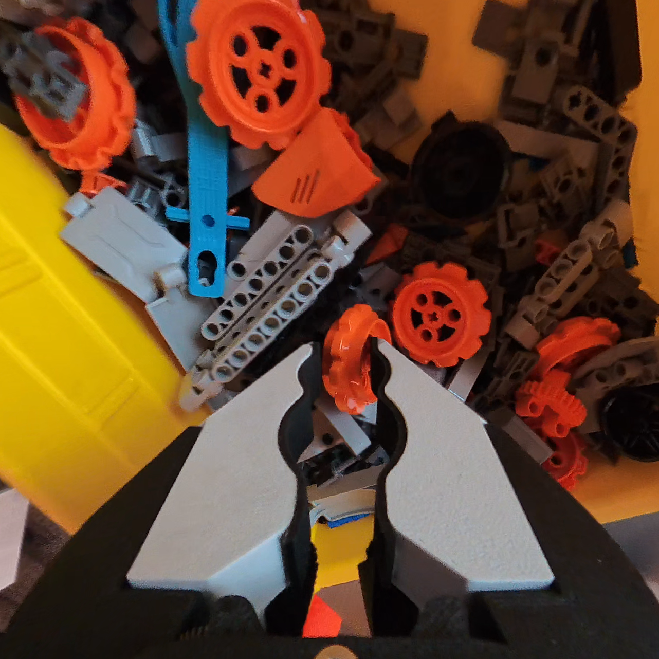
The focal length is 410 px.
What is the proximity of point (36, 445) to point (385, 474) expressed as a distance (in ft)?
0.332

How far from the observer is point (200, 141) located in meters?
0.145

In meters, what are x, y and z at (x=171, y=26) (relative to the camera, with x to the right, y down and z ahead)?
(-0.044, -0.084, 0.134)

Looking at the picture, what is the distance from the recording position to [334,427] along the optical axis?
6.53 inches

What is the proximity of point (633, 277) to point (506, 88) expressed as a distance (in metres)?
0.086

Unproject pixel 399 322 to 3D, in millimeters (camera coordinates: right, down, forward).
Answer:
(27, -1, 156)

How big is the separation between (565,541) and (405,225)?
0.391 feet

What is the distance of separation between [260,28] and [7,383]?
12.2 cm

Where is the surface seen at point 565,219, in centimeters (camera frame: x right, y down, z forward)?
(8.9, -3.9, 15.7)

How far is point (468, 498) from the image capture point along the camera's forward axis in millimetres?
72

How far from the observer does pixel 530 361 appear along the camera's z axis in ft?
0.540

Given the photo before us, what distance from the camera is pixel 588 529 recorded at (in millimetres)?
65

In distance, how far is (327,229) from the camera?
0.500 ft

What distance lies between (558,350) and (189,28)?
0.162 metres

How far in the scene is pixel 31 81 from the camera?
0.454 feet

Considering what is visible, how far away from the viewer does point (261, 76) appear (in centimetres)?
13.1

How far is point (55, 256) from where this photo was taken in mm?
146
